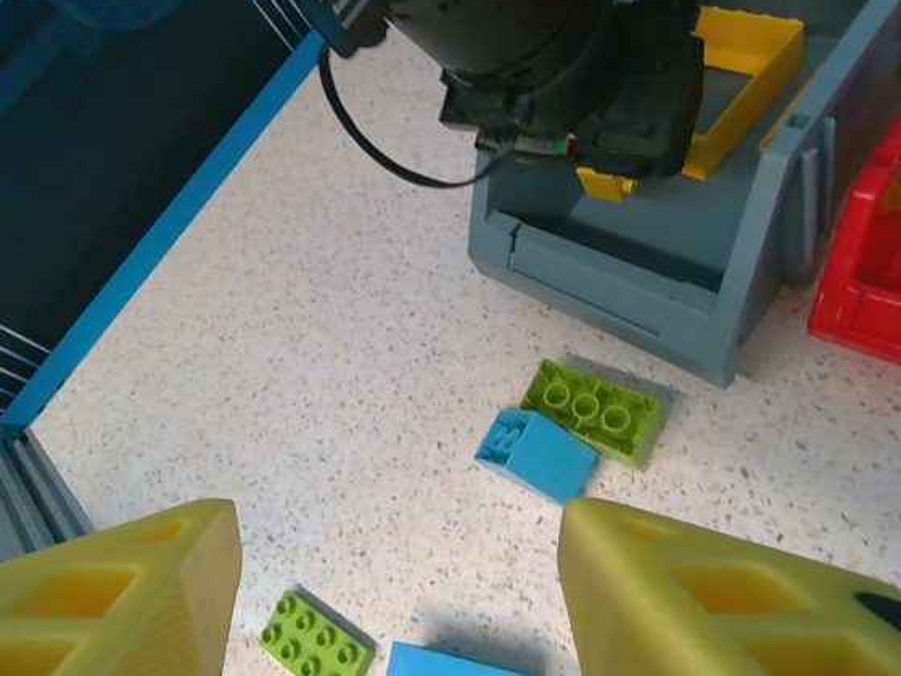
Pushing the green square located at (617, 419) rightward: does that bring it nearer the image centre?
No
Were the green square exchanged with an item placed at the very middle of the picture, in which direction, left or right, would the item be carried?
Right
